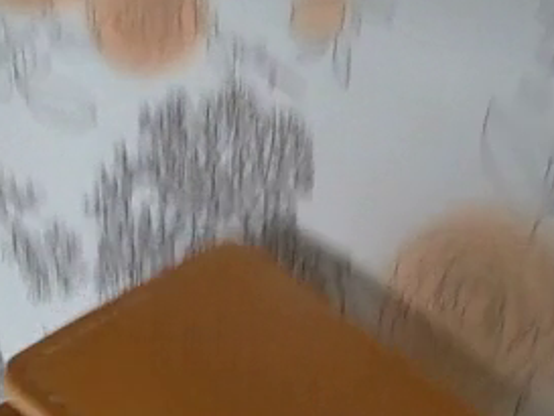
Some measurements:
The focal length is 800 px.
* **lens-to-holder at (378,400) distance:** 14.1 centimeters.
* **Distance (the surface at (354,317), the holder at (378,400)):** 3.4 centimeters.
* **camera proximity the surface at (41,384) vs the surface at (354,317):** The surface at (41,384).
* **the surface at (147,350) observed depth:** 12.7 centimeters.
